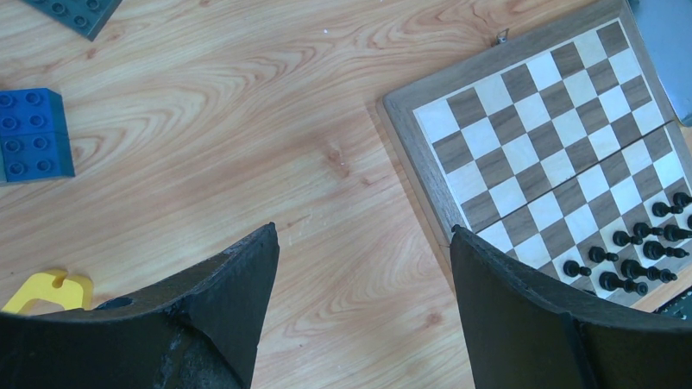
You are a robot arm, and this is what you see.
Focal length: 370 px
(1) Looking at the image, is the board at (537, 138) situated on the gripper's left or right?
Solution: Right, as far as I can tell.
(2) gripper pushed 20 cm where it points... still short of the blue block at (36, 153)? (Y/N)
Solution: N
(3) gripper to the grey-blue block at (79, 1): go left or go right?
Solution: Hmm, left.
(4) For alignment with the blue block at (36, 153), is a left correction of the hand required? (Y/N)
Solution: Y
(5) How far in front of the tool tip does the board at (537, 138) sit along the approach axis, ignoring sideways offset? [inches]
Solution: The board at (537, 138): 7.0 in.
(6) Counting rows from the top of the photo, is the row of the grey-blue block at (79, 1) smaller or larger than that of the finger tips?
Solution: The row number is smaller for the grey-blue block at (79, 1).
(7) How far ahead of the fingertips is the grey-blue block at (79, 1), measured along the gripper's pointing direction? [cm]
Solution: It's 20.6 cm.
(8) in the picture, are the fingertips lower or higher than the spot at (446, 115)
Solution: In the picture, the fingertips appear lower than the spot at (446, 115).
